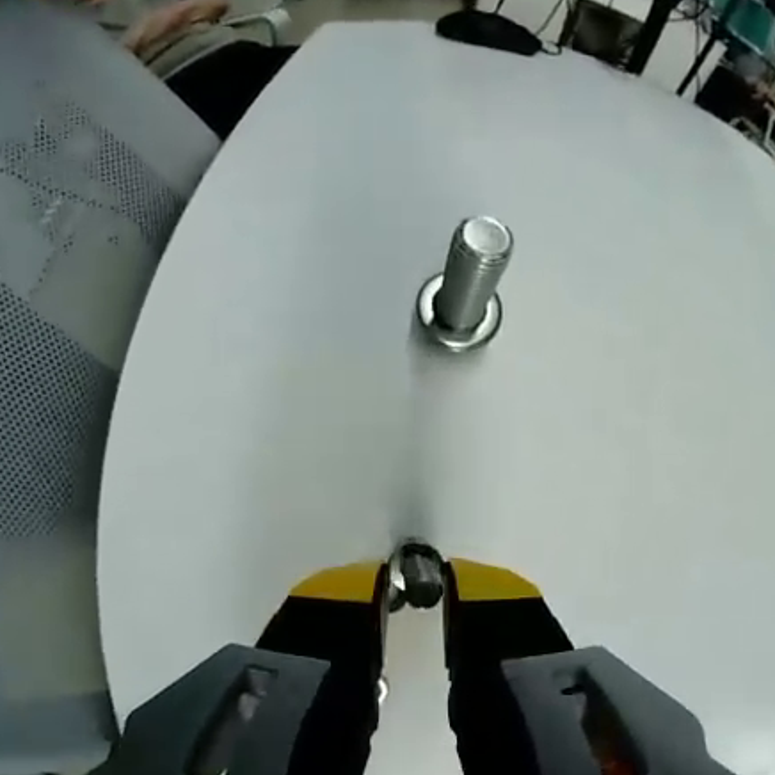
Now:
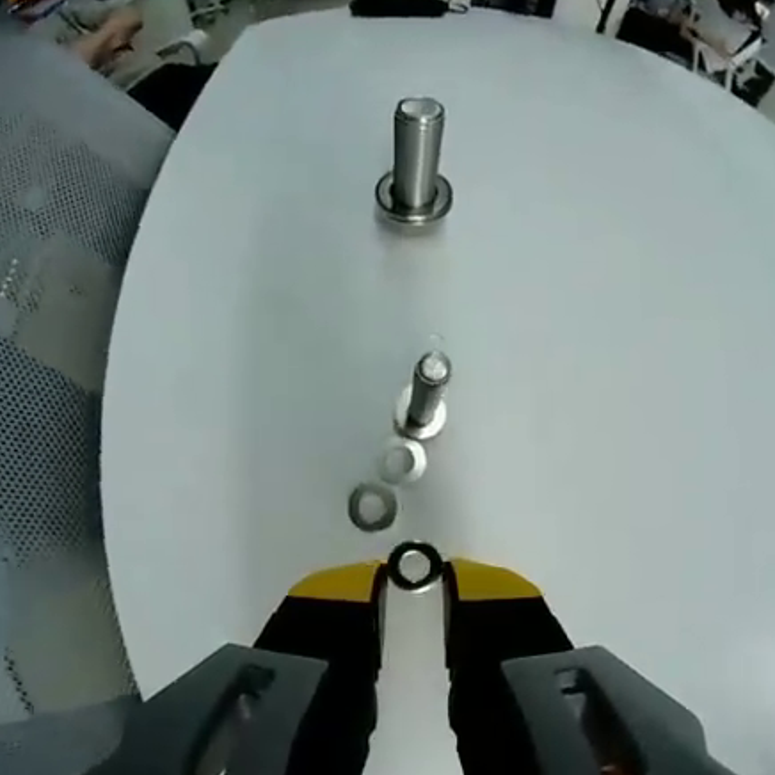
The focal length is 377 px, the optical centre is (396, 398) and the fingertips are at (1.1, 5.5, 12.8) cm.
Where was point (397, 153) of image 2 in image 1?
[448, 275]
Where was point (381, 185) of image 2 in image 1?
[424, 290]
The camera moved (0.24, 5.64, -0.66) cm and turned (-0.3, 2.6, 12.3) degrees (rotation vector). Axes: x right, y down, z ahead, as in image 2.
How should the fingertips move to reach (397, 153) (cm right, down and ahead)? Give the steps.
Match in image 1: (448, 275)
Lens distortion: too large to triangulate
Depth by eye: about 13.4 cm
Right of the camera: about 0.0 cm
Down from the camera: about -10.3 cm
Offset = (right, down, depth) - fingertips = (0.0, -10.3, 13.4) - (1.1, 5.5, 12.8) = (-1.1, -15.8, 0.6) cm
If I closed now, would that point be between the fingertips? no
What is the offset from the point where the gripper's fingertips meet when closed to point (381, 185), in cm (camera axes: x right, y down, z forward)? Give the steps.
Match in image 1: (424, 290)
Lens distortion: too large to triangulate
Depth by eye: about 16.6 cm
Right of the camera: about -0.7 cm
Down from the camera: about -10.6 cm
Offset = (right, down, depth) - fingertips = (-0.7, -10.6, 16.6) - (1.1, 5.5, 12.8) = (-1.8, -16.1, 3.8) cm
If I closed now, would that point be between the fingertips? no
